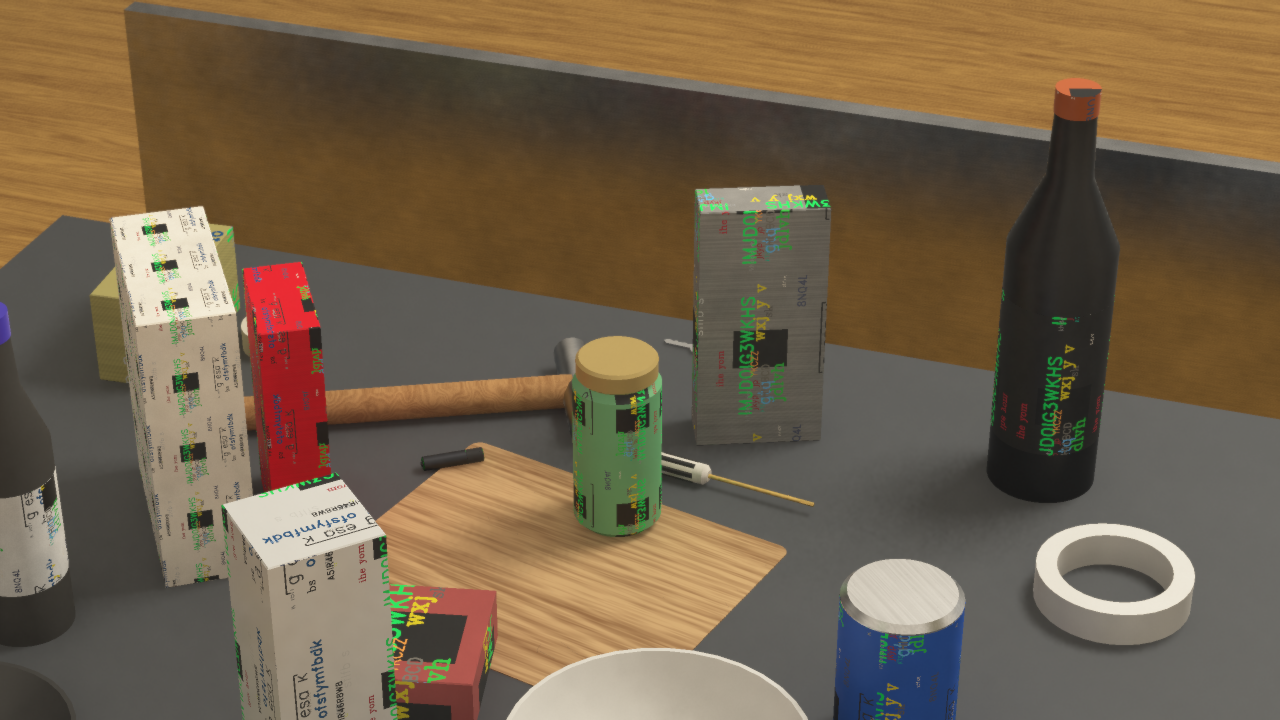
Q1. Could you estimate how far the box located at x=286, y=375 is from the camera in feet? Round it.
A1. 5

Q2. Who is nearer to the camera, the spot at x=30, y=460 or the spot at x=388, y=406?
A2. spot at x=30, y=460

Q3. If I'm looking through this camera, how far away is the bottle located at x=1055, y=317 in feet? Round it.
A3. 6

